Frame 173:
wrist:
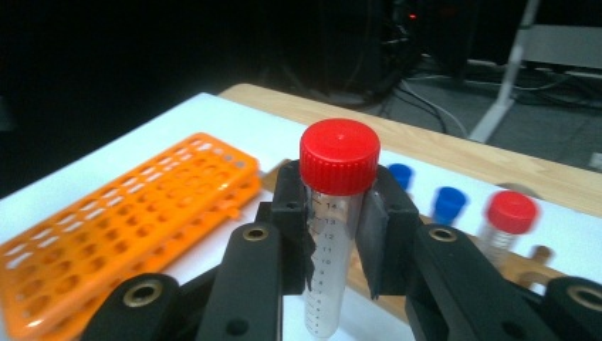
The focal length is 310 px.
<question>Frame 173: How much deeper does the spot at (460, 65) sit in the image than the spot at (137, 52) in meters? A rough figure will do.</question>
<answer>0.4 meters behind.</answer>
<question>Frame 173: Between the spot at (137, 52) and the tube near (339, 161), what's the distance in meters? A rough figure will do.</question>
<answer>1.2 meters</answer>
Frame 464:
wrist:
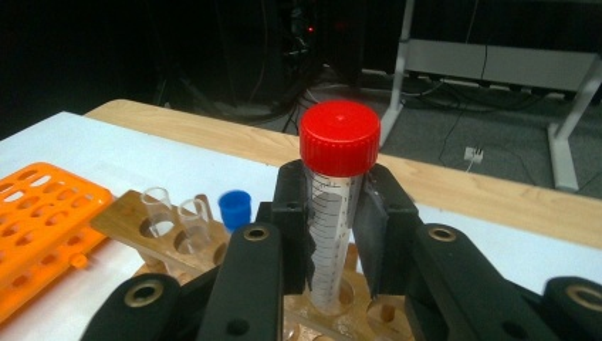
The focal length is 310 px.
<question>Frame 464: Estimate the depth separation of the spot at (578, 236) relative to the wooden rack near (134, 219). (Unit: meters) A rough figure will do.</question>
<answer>Around 0.1 meters deeper.</answer>
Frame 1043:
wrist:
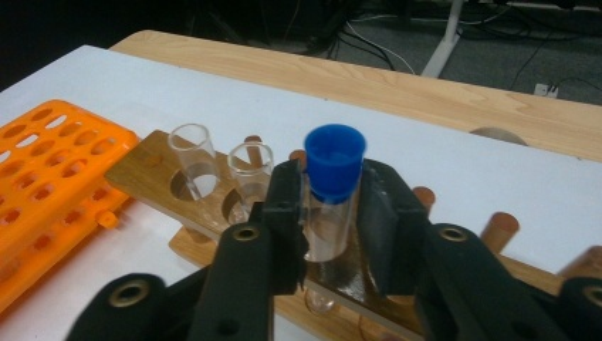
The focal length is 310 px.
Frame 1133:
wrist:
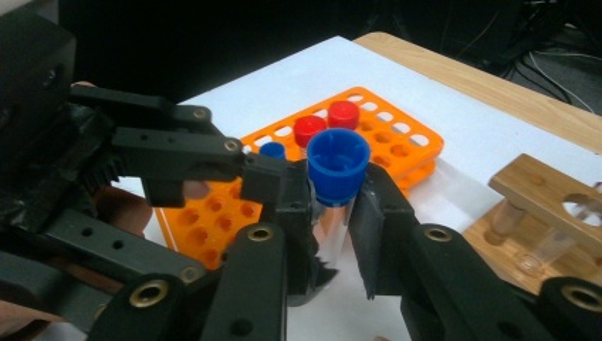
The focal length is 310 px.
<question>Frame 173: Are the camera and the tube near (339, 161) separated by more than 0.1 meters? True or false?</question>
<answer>false</answer>
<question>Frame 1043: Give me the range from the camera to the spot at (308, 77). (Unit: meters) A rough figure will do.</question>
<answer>Looks like 0.4 meters.</answer>
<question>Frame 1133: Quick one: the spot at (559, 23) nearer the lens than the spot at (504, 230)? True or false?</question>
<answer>false</answer>
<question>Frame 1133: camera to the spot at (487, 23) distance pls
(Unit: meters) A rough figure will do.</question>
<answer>About 1.3 meters from the camera.</answer>
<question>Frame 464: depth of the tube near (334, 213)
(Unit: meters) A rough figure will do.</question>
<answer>Roughly 0.1 meters from the viewpoint.</answer>
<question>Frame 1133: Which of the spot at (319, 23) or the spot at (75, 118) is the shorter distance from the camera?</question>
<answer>The closer one is the spot at (75, 118).</answer>
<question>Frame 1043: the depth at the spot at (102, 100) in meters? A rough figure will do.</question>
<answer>Its depth is about 0.4 meters.</answer>
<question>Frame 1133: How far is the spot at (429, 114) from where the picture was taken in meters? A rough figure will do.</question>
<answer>Roughly 0.4 meters from the viewpoint.</answer>
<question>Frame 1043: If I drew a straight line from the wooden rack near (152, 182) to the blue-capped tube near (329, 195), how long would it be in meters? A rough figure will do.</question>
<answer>Roughly 0.1 meters.</answer>
